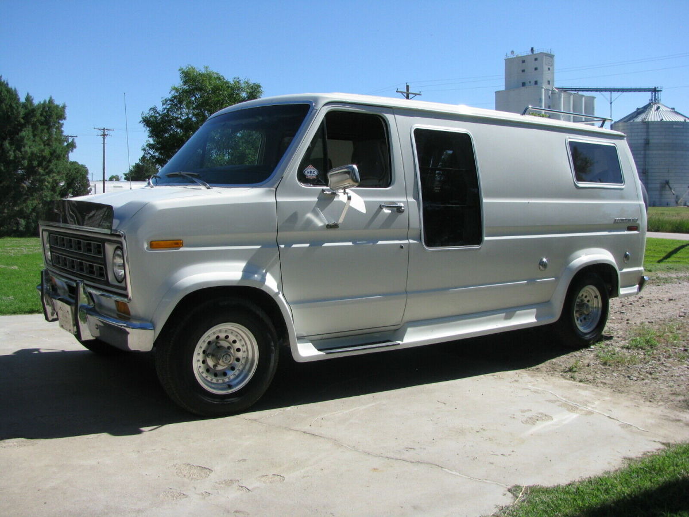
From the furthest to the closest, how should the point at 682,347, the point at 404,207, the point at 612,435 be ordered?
the point at 682,347
the point at 404,207
the point at 612,435

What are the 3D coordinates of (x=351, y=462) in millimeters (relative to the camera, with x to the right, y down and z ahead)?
(41, 1257, 3914)

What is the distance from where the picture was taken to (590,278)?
689cm

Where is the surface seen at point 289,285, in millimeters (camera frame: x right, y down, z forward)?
(-410, 200, 4742)

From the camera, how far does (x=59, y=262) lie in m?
5.24

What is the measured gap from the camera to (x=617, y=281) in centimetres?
710

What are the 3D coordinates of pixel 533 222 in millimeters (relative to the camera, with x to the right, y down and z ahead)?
(1857, -353, 6238)

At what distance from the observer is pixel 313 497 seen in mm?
3424

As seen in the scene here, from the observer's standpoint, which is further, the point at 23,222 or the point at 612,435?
the point at 23,222

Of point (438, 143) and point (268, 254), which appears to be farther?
point (438, 143)

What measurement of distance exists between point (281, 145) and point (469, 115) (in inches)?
76.6

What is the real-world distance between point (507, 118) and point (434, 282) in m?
1.92

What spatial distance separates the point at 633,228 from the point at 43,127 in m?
42.7

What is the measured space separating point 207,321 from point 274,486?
1348 millimetres

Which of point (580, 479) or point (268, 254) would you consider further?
point (268, 254)

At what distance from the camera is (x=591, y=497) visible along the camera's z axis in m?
3.40

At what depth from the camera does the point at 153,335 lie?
4195 mm

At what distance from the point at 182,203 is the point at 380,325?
6.36 ft

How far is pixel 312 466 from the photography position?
384cm

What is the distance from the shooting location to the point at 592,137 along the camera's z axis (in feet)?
23.4

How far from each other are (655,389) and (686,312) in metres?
3.77

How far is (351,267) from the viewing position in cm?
502

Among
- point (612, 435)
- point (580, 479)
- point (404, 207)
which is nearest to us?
point (580, 479)
